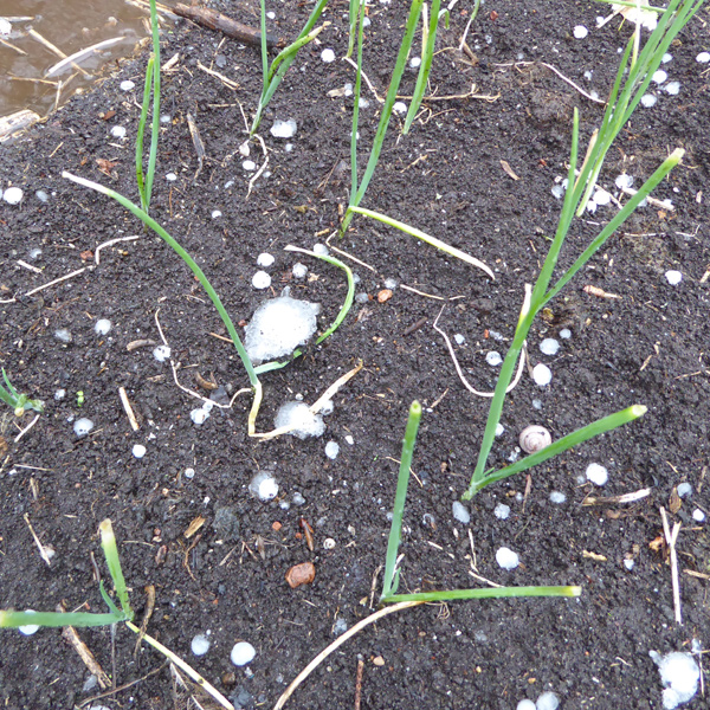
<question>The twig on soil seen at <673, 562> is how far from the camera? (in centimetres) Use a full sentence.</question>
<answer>Measured from the camera, the twig on soil seen at <673, 562> is 27.7 cm away.</answer>
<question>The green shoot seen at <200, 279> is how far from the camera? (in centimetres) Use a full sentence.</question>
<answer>Measured from the camera, the green shoot seen at <200, 279> is 25.8 cm away.</answer>
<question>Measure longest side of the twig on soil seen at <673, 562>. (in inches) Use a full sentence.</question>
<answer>Physically, the twig on soil seen at <673, 562> is about 2.0 in in length.</answer>
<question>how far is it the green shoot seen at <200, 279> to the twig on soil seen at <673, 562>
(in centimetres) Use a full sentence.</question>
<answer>The vector from the green shoot seen at <200, 279> to the twig on soil seen at <673, 562> has a length of 22.7 cm.</answer>
